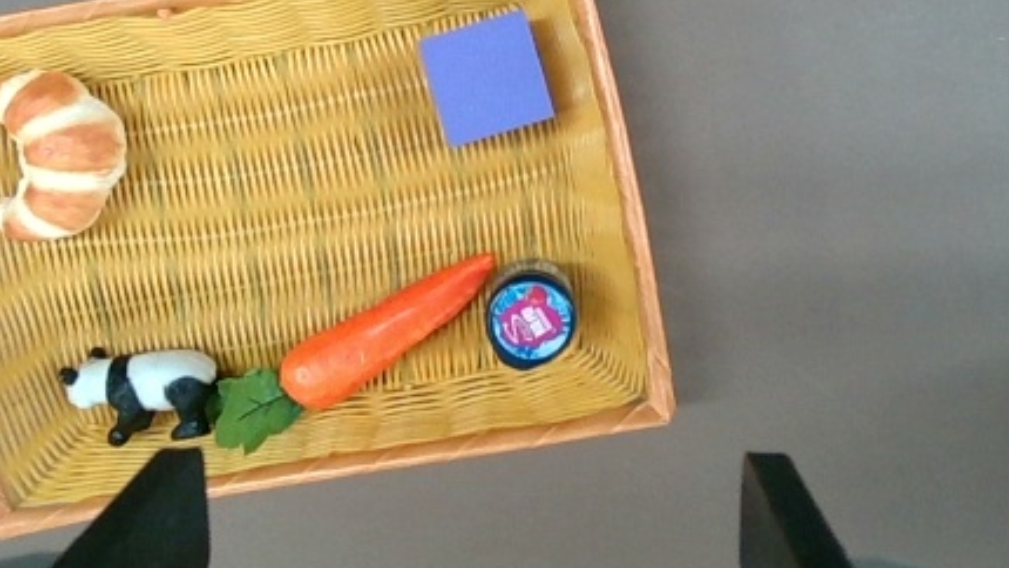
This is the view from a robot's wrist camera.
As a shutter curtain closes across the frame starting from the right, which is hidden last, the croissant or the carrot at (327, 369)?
The croissant

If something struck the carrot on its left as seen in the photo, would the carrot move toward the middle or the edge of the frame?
The middle

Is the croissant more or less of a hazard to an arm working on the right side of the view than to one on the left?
Less

